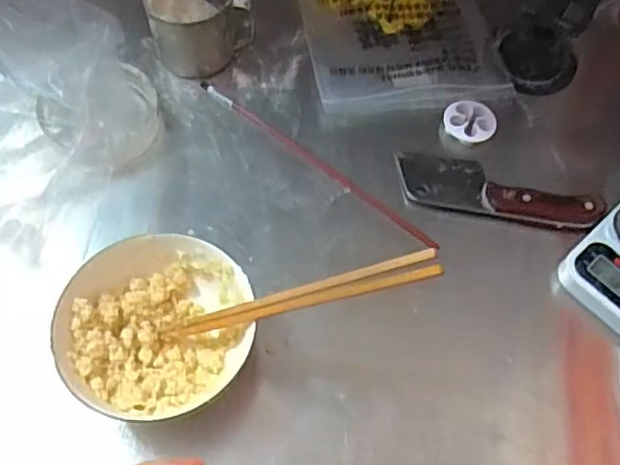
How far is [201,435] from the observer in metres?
0.461

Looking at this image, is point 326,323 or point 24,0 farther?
point 24,0

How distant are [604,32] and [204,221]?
0.464 meters

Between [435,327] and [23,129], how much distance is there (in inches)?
15.38

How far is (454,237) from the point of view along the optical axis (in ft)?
1.780

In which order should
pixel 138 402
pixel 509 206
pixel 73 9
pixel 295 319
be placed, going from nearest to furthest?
pixel 138 402, pixel 295 319, pixel 509 206, pixel 73 9

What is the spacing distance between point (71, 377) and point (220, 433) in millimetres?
113

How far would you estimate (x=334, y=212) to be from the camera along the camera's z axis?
564 millimetres

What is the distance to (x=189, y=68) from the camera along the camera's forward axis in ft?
2.101

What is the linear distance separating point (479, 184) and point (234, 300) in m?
0.250

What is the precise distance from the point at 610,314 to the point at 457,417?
0.504 ft

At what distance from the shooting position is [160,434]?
0.458 m

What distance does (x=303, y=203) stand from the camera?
0.566 meters

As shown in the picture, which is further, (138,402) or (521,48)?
(521,48)

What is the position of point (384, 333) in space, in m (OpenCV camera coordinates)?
(0.060, 0.081, 0.509)

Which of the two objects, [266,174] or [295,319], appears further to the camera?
[266,174]

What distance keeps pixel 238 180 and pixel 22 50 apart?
0.764ft

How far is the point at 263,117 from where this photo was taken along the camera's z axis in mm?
609

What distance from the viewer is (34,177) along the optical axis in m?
0.541

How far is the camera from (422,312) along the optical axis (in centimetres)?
51.5

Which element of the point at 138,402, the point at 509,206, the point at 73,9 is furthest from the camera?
the point at 73,9

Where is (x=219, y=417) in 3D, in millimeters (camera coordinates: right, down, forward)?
(-67, 137, 467)

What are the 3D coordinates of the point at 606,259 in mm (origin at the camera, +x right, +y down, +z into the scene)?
(249, 22, 530)
